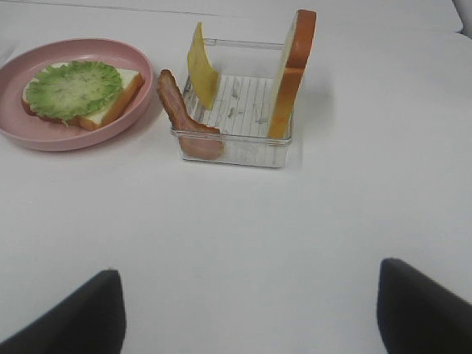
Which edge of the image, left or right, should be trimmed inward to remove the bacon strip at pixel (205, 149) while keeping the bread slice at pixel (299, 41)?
left
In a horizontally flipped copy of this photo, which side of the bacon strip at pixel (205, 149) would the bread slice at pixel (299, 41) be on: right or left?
left
